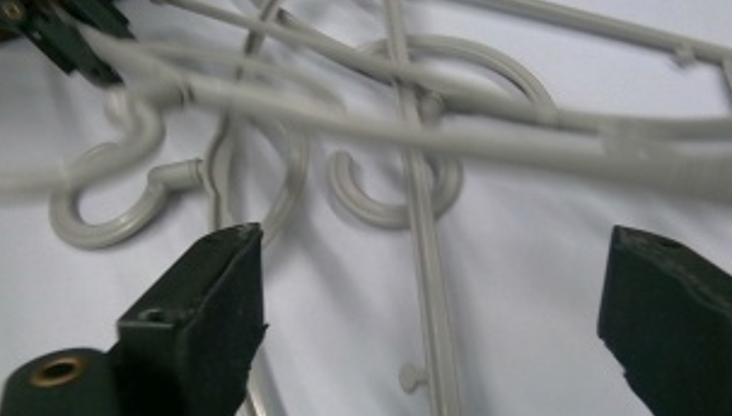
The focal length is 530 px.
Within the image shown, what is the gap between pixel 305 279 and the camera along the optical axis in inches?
9.31

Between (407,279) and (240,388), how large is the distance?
5.93 inches

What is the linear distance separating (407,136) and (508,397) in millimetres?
139

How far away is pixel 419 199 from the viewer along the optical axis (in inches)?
9.93

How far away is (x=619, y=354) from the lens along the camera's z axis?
0.092m

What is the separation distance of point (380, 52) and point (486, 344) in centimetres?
18.7

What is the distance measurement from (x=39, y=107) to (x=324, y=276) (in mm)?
216

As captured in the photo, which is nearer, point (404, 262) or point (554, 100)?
point (404, 262)

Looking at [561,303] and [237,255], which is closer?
[237,255]

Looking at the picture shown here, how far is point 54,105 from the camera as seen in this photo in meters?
0.320

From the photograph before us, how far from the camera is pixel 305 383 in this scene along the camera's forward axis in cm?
20.9

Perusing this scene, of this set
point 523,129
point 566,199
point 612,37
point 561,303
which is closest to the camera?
point 561,303

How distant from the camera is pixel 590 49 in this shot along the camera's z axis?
1.024 ft

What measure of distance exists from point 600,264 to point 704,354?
168mm

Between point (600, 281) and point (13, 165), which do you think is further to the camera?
point (13, 165)

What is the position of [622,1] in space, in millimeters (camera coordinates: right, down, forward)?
(167, -134, 338)

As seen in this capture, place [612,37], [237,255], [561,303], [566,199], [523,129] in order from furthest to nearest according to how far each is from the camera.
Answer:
1. [612,37]
2. [523,129]
3. [566,199]
4. [561,303]
5. [237,255]

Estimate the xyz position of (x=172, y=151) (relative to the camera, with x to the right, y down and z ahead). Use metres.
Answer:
(-0.105, -0.031, 0.289)

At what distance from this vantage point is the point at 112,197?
0.897 ft

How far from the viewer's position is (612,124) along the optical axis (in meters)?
0.271

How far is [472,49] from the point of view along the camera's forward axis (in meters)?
0.310

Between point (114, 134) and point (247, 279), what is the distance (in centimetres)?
24.9

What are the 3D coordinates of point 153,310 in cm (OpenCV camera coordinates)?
(-2.8, 1.4, 7.0)
